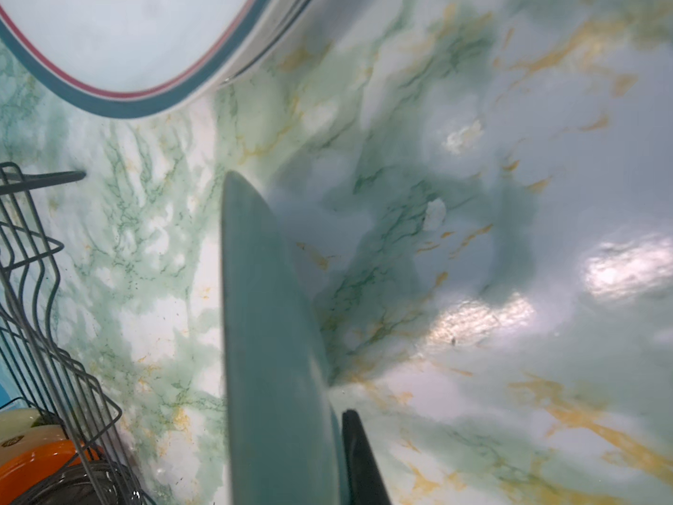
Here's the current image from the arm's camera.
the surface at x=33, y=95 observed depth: 189 millimetres.
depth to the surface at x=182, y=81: 84 millimetres.
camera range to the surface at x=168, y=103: 87 millimetres.
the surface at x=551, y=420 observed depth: 118 millimetres.
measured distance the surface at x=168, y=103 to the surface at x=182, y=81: 8 millimetres.
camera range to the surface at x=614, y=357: 102 millimetres.
